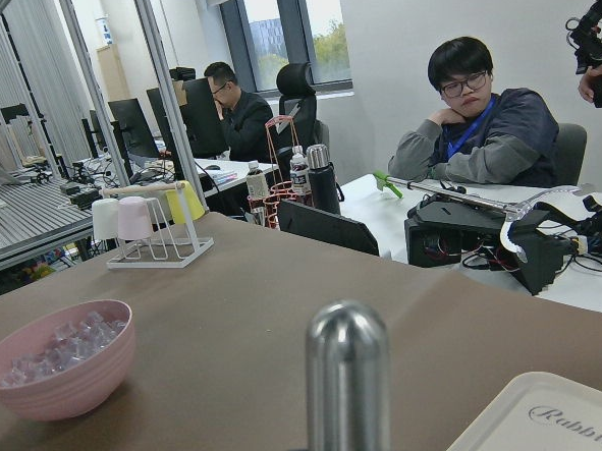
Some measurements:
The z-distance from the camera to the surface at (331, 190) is 1291 mm.
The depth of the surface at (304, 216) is 1123 mm.
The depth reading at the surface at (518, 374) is 535 mm.
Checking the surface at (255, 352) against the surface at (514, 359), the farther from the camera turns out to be the surface at (255, 352).
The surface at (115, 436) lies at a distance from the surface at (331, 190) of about 851 mm.
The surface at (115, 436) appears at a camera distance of 582 mm.
